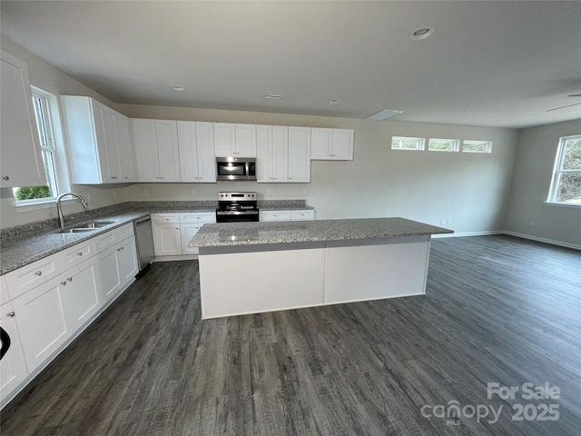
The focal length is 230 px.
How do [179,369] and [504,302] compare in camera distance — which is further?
[504,302]

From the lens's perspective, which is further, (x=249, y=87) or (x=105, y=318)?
(x=249, y=87)

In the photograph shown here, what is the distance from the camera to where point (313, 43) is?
2.10 m

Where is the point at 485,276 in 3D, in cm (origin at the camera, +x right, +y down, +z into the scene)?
(311, 93, 359)

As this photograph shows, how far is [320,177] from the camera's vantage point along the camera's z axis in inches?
198

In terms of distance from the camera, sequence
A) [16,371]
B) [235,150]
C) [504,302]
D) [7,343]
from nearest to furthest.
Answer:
[7,343] → [16,371] → [504,302] → [235,150]

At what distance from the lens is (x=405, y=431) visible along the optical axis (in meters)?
1.38

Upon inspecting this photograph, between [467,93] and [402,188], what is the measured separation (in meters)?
2.47

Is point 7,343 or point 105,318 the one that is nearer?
point 7,343

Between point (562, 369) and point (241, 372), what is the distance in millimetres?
2624

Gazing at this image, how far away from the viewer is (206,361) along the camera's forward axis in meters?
1.89

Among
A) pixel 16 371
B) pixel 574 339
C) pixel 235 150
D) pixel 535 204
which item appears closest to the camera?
pixel 16 371

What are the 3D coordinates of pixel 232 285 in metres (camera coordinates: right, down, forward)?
(-0.63, 0.74, 2.46)

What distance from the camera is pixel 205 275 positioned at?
2.37m

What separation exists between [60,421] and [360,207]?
5.26m

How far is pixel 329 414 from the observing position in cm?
147

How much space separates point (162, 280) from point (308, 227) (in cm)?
237

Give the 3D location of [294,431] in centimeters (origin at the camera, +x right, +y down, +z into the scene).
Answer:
(2, 130, 137)

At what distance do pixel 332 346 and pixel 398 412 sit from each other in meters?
0.67

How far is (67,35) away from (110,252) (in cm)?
215

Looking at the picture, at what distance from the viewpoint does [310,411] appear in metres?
1.50

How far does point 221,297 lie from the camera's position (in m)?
2.46

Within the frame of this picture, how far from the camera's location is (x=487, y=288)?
10.5ft
